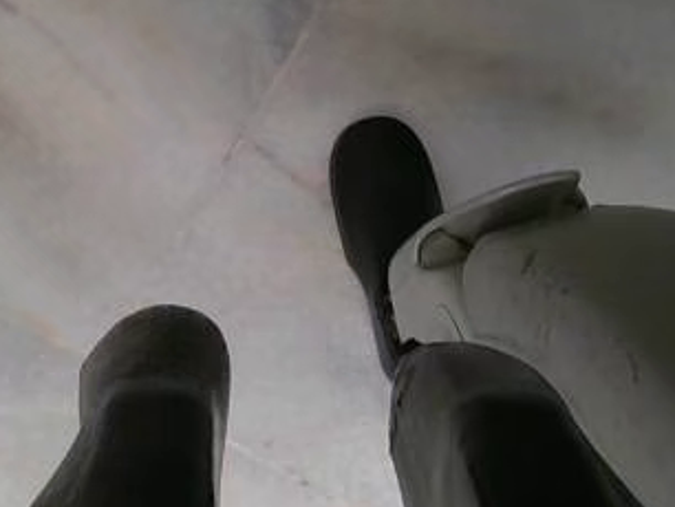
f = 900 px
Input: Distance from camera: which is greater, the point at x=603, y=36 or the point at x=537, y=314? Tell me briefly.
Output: The point at x=603, y=36 lies farther out.
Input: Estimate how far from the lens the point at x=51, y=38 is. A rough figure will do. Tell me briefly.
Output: It's 602 mm away.
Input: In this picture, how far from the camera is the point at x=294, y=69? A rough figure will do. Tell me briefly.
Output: About 612 mm from the camera.
